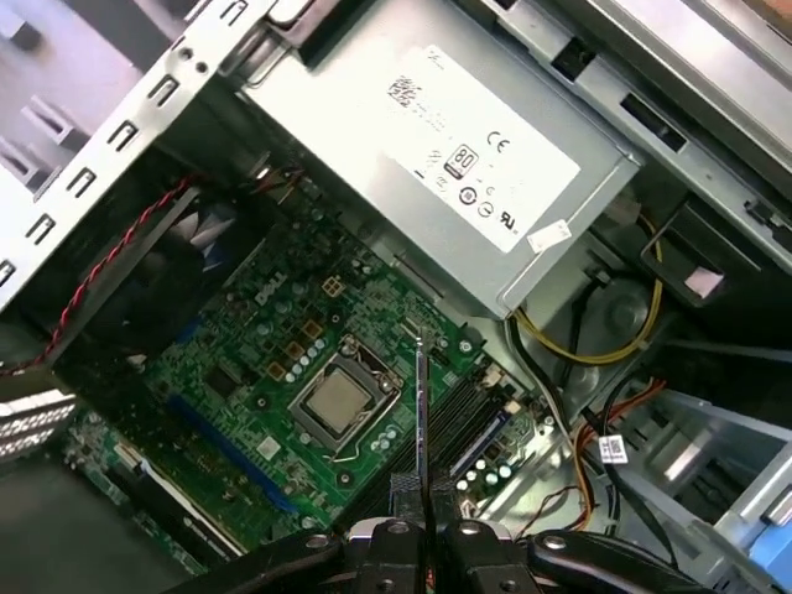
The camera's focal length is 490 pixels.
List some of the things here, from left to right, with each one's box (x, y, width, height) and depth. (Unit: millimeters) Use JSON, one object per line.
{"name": "green motherboard", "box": [61, 189, 420, 360], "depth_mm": 326}
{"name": "black cooling fan", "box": [89, 205, 147, 149], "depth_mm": 229}
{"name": "black cable", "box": [506, 317, 90, 190], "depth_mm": 313}
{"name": "yellow cable", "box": [515, 215, 148, 150], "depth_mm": 274}
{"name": "black cable", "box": [558, 278, 43, 111], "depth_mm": 329}
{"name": "black cable", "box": [582, 406, 39, 130], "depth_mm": 285}
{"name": "black cable", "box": [599, 377, 79, 192], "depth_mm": 245}

